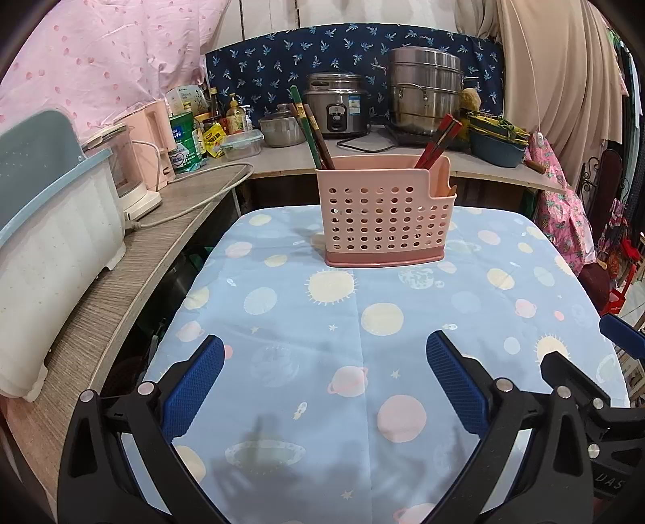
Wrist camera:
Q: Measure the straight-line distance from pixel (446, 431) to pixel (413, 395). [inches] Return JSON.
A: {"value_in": 2.1}
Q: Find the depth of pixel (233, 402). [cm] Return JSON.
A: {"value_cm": 21.4}
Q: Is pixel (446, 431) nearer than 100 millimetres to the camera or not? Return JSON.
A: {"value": false}
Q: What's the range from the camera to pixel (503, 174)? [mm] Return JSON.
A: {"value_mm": 587}
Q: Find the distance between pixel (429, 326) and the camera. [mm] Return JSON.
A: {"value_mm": 265}
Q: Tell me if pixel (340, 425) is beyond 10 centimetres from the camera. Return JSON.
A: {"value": true}
